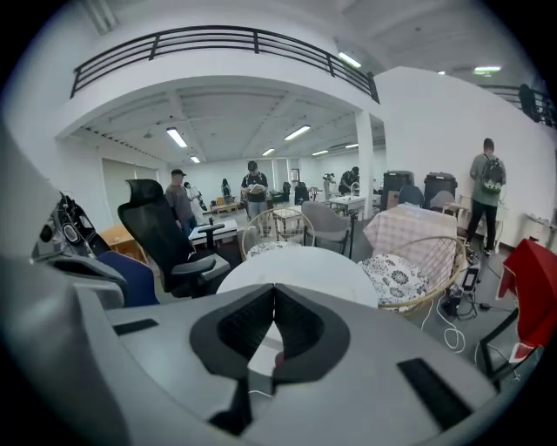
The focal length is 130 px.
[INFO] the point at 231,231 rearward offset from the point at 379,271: 1.0m
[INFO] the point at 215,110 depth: 2.1m
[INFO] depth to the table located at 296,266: 0.5m
